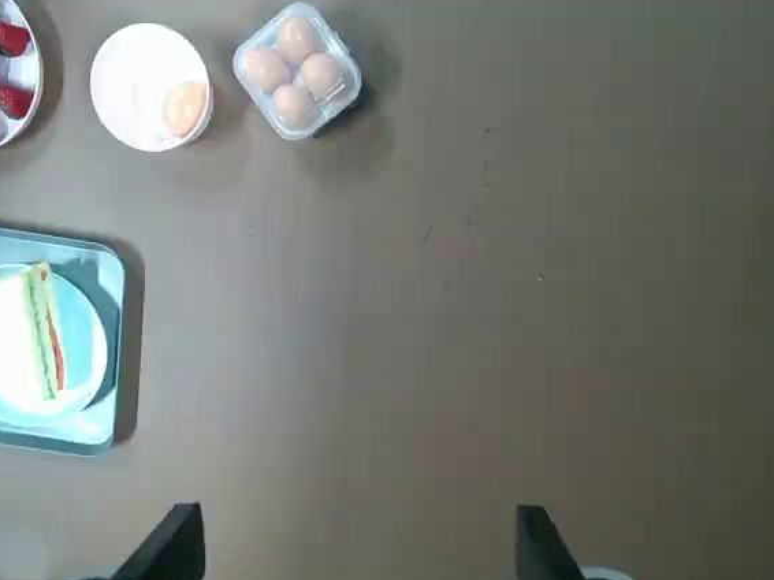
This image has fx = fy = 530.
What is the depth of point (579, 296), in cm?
58.7
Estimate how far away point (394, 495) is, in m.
0.631
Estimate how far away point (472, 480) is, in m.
0.626
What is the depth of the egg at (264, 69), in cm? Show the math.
Physical size ≈ 3.6 cm
Edge pixels: (251, 81), (280, 56)
Size in pixels = √((280 − 251)² + (81 − 56)²) = 38 px
Depth = focal length × physical size / size in pixels = 530 × 3.6 / 38 = 50.2 cm
